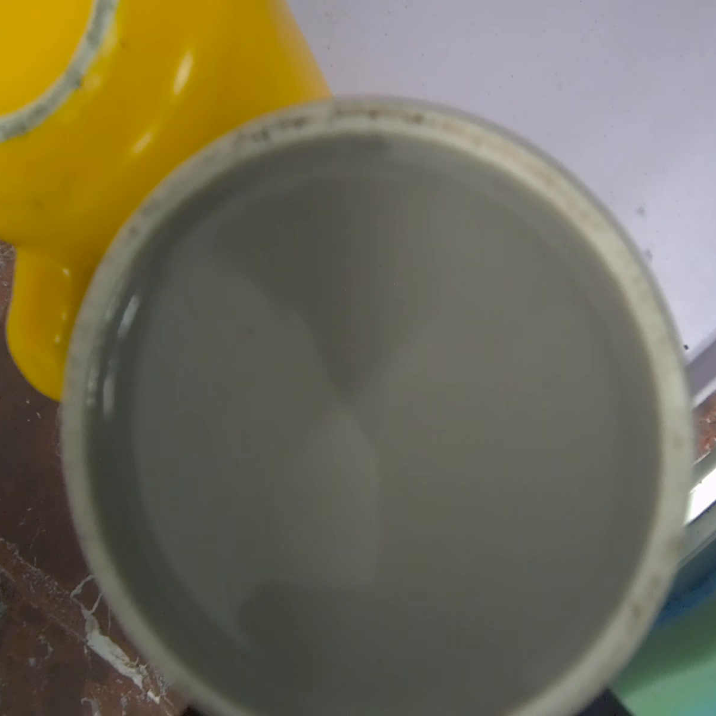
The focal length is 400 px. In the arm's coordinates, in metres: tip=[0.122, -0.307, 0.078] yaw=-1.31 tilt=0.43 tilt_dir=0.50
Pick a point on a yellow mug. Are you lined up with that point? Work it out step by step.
Yellow mug: at (36, 108)
Going straight down, the gripper lands at: (420, 479)
Gap right in the picture ≈ -0.056 m
Gap up in the picture ≈ 0.089 m
Picture right, in the arm's axes = (cos(yaw), sin(yaw)) = (cos(-1.31), sin(-1.31)) = (0.258, -0.966)
Picture up, in the arm's axes = (-sin(yaw), cos(yaw)) = (0.966, 0.258)
Move = gap right × picture right + gap up × picture up = -0.056 × (0.258, -0.966) + 0.089 × (0.966, 0.258) = (0.072, 0.077) m
Target = tip + move = (0.122, -0.307) + (0.072, 0.077) = (0.194, -0.230) m
Length of the move = √(0.072² + 0.077²) = 0.105 m
Lined up (within 0.02 m)? 0.105 ≥ 0.02, so no
